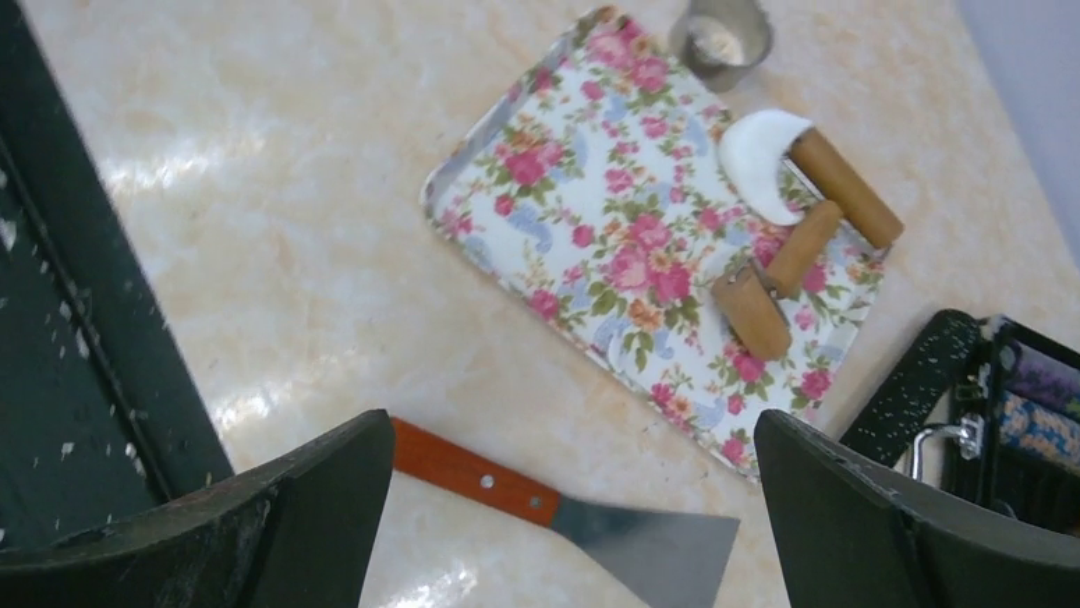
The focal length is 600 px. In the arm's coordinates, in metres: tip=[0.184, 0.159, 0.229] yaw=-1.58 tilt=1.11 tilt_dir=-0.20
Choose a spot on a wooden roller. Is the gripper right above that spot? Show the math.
Wooden roller: at (845, 184)
Spot straight below the gripper: (450, 447)
Offset right in the image ≈ 0.275 m
Offset up in the image ≈ 0.195 m
Image right, in the arm's axes = (cos(yaw), sin(yaw)) = (cos(-1.58), sin(-1.58)) = (-0.009, -1.000)
Image up, in the arm's axes = (-sin(yaw), cos(yaw)) = (1.000, -0.009)
Move = offset right × image right + offset up × image up = 0.275 × (-0.009, -1.000) + 0.195 × (1.000, -0.009) = (0.193, -0.277) m
New position = tip + move = (0.184, 0.159) + (0.193, -0.277) = (0.377, -0.118) m
Length of the move = √(0.193² + (-0.277)²) = 0.338 m
Lined up (within 0.02 m)? 0.338 ≥ 0.02, so no
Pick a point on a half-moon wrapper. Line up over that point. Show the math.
Half-moon wrapper: at (761, 151)
Spot straight below the gripper: (450, 447)
Offset right in the image ≈ 0.203 m
Offset up in the image ≈ 0.208 m
Image right, in the arm's axes = (cos(yaw), sin(yaw)) = (cos(-1.58), sin(-1.58)) = (-0.009, -1.000)
Image up, in the arm's axes = (-sin(yaw), cos(yaw)) = (1.000, -0.009)
Move = offset right × image right + offset up × image up = 0.203 × (-0.009, -1.000) + 0.208 × (1.000, -0.009) = (0.206, -0.205) m
New position = tip + move = (0.184, 0.159) + (0.206, -0.205) = (0.390, -0.046) m
Length of the move = √(0.206² + (-0.205)²) = 0.291 m
Lined up before moving (within 0.02 m)? 0.291 ≥ 0.02, so no
